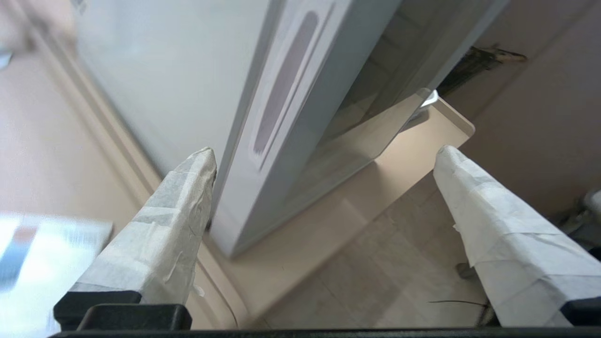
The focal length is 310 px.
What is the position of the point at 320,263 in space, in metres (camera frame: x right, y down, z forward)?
(0.029, 0.127, 0.429)

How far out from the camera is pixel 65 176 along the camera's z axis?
0.371m

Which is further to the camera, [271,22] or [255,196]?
[255,196]

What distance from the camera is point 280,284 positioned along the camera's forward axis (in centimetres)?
38.6

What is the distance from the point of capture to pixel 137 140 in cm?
41.7

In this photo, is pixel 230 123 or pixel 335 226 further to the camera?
pixel 335 226

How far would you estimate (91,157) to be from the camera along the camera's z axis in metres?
0.400

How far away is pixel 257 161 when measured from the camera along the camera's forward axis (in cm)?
25.1

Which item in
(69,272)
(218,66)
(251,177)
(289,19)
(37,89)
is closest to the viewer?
(289,19)

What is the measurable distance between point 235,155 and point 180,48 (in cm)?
10.3

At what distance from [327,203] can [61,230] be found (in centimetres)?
35.2

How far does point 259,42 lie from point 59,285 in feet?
0.985

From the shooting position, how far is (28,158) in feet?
1.212

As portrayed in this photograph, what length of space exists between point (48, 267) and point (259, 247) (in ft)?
0.731

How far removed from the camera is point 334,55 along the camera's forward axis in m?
0.181

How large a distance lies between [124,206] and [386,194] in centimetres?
43.3

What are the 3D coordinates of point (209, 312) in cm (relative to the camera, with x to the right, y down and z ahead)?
(-9.5, 14.6, 31.7)

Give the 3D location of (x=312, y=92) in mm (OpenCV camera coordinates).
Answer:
(8, -53, 196)

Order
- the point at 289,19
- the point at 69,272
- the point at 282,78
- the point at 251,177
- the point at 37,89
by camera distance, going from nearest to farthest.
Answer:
the point at 289,19 → the point at 282,78 → the point at 251,177 → the point at 69,272 → the point at 37,89

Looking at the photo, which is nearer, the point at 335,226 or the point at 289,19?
the point at 289,19

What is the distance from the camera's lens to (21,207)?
33.0 centimetres

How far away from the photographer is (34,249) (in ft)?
1.004

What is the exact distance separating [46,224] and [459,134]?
936 millimetres
